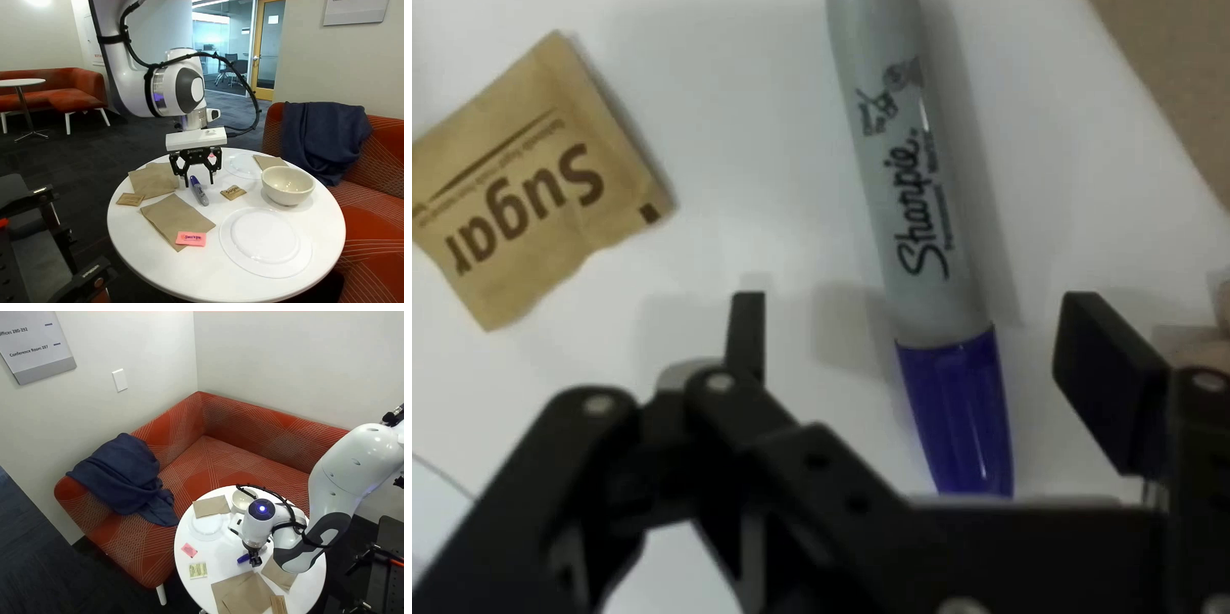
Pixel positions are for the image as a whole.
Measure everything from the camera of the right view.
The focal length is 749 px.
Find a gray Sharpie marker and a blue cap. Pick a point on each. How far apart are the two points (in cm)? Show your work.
Gray Sharpie marker: at (910, 194), depth ~ 16.1 cm
Blue cap: at (959, 409), depth ~ 17.3 cm
Difference across the image ~ 5.1 cm
Depth difference = 17.3 - 16.1 = 1.2 cm
Distance = sqrt(difference across the image**2 + depth difference**2) = sqrt(5.1**2 + 1.2**2) = 5.2 cm
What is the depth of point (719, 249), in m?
0.182
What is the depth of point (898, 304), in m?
0.170
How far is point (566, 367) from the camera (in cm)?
19.6
